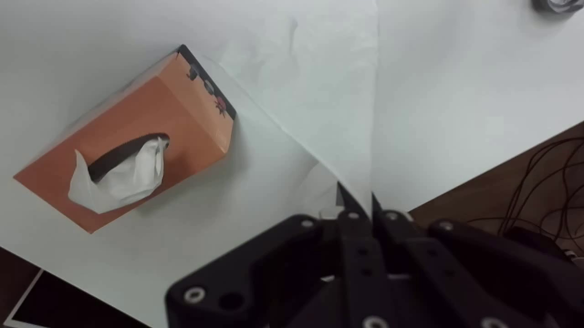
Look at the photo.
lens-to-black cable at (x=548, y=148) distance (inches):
64
